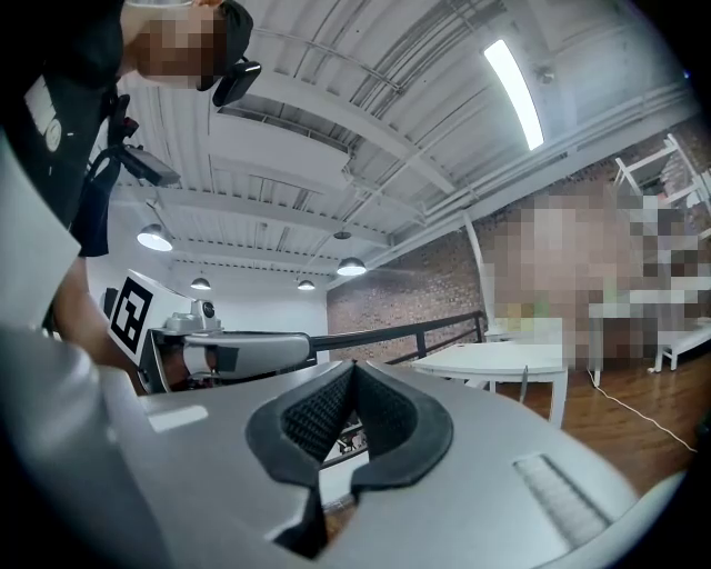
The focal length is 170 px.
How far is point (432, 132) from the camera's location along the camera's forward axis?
1580 mm

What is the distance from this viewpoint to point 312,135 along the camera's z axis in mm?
1492

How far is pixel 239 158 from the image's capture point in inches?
51.78

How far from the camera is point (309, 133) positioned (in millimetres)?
1459

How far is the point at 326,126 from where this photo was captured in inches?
56.10

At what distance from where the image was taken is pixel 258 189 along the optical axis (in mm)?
2093

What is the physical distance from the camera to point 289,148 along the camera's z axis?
1366 millimetres

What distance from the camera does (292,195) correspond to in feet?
7.731
